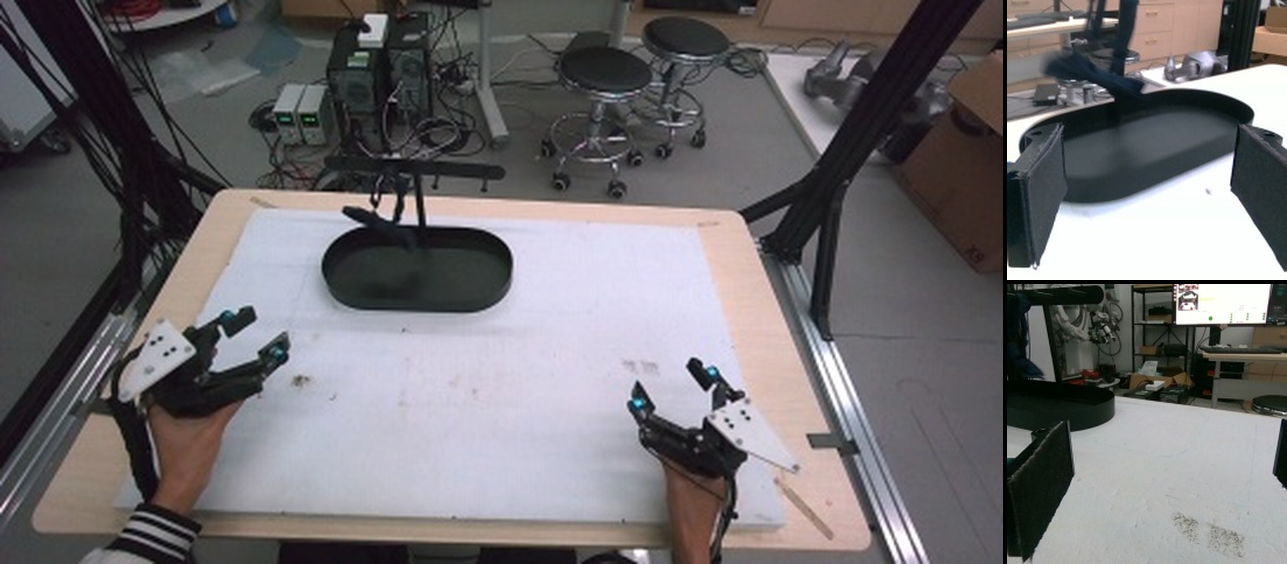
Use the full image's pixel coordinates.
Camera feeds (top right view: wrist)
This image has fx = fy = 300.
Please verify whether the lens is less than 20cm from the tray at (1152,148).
Nope.
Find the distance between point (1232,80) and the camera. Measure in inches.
Approx. 24.4in.
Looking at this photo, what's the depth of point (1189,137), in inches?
Approx. 15.3in.
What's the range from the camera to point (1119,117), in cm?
Approx. 42.2cm.
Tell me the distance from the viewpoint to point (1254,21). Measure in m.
Approx. 1.469m.
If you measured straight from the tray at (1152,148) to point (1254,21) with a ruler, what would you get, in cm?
Approx. 135.2cm.
